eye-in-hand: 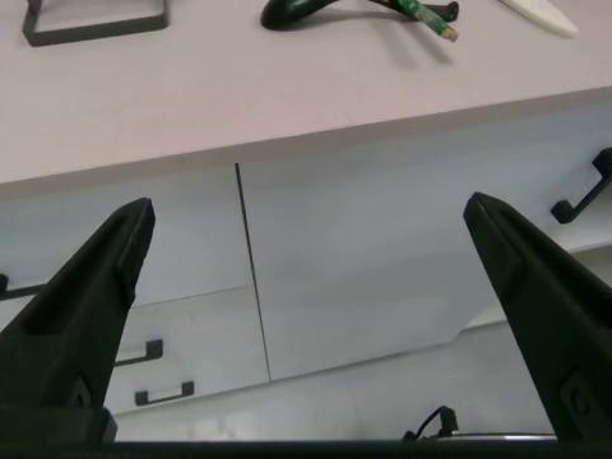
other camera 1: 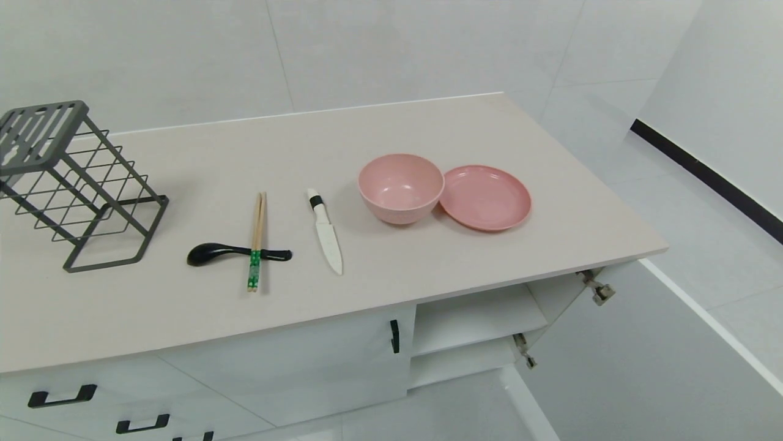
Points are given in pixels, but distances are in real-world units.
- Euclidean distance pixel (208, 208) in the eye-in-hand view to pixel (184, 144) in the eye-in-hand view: 3 in
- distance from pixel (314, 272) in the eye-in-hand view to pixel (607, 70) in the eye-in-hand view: 12 in
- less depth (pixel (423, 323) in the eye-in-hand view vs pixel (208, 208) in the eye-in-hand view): pixel (208, 208) in the eye-in-hand view
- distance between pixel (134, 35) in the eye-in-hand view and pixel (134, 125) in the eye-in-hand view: 5 in
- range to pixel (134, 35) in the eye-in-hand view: 13 in
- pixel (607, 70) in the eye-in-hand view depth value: 12 in
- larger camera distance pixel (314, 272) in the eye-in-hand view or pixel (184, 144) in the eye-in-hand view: pixel (314, 272) in the eye-in-hand view
